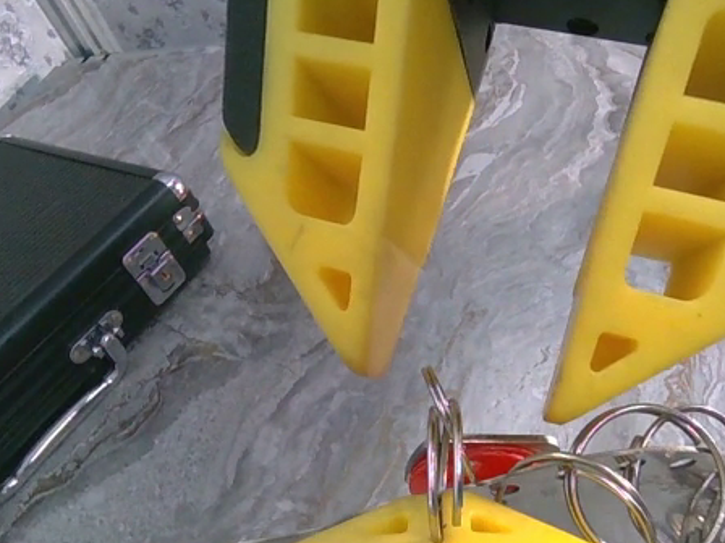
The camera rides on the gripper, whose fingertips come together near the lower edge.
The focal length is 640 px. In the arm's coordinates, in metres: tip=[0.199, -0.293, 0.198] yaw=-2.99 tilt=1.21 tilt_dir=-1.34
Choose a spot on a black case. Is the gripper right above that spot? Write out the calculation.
Black case: at (46, 252)
Where the gripper would land: below the image
Offset right in the image ≈ -0.245 m
Offset up in the image ≈ 0.219 m
Image right, in the arm's axes = (cos(yaw), sin(yaw)) = (cos(-2.99), sin(-2.99)) = (-0.989, -0.151)
Image up, in the arm's axes = (-sin(yaw), cos(yaw)) = (0.151, -0.989)
Move = offset right × image right + offset up × image up = -0.245 × (-0.989, -0.151) + 0.219 × (0.151, -0.989) = (0.275, -0.180) m
Target = tip + move = (0.199, -0.293) + (0.275, -0.180) = (0.474, -0.473) m
Length of the move = √(0.275² + (-0.180)²) = 0.329 m
Lined up (within 0.02 m)? 0.329 ≥ 0.02, so no
